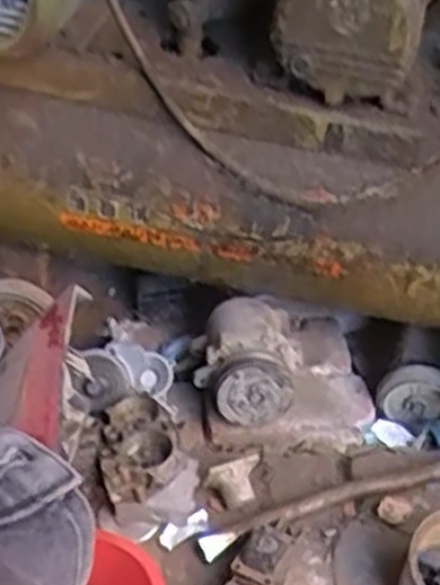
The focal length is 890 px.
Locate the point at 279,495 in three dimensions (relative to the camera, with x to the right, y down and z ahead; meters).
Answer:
(0.074, 0.254, 1.087)

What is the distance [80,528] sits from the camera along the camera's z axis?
315 millimetres

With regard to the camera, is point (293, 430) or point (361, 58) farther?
point (293, 430)

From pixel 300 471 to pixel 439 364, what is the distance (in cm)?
23.0

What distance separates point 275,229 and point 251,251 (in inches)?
1.92

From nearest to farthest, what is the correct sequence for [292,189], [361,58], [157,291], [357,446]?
[361,58] → [292,189] → [357,446] → [157,291]

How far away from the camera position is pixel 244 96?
991mm

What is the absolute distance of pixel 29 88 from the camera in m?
1.045

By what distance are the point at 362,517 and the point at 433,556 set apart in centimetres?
10.5

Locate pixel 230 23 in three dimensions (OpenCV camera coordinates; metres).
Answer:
(0.014, -0.309, 1.072)

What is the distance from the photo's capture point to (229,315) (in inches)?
45.58

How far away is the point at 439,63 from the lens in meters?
1.111

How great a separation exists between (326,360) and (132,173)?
1.284 ft

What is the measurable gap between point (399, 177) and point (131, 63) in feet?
1.046

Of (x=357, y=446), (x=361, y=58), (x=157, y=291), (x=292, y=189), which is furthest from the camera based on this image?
(x=157, y=291)

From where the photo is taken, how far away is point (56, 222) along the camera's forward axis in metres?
1.098

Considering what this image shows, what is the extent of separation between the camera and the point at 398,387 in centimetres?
118.0

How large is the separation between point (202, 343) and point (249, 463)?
0.203 meters

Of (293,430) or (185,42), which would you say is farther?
(293,430)

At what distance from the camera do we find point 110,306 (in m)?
1.308

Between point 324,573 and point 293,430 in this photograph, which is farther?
point 293,430

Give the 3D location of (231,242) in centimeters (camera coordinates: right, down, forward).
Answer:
(1.5, -5.8, 106.6)

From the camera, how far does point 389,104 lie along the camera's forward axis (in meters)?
0.968
